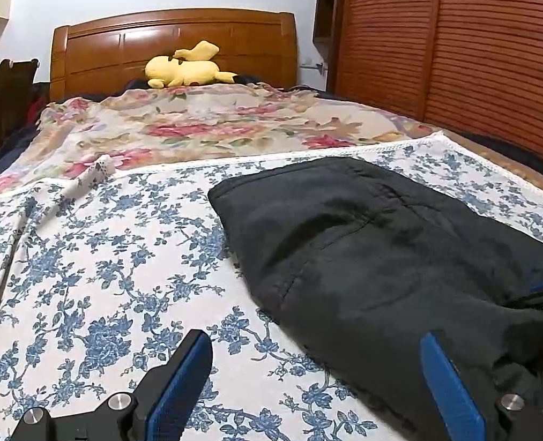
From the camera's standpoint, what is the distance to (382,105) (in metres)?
1.356

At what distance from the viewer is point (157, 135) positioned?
88.5 centimetres

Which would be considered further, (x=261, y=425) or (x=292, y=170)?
(x=292, y=170)

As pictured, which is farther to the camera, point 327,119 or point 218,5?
point 218,5

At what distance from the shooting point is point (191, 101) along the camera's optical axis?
53.64 inches

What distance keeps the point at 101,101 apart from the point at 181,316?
57.63 inches

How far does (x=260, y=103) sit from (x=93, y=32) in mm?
1055

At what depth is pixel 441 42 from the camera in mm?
957

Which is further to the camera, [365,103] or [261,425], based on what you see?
[365,103]

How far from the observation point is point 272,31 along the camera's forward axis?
1.751m

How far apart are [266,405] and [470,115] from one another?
42.92 inches

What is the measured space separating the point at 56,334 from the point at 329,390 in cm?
23.3

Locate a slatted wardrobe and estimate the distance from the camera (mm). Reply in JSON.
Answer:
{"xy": [474, 25], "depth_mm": 800}

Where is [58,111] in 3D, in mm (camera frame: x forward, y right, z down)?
(1207, -972, -508)

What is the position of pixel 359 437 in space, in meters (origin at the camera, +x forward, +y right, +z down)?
(0.157, 0.048, 0.125)

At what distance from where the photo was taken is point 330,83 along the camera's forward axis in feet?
5.557

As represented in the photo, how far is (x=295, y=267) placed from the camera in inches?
9.58

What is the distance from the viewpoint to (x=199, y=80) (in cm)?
151.6

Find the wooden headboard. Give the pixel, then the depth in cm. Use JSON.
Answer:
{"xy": [174, 47], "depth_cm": 156.0}

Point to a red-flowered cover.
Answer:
(217, 122)
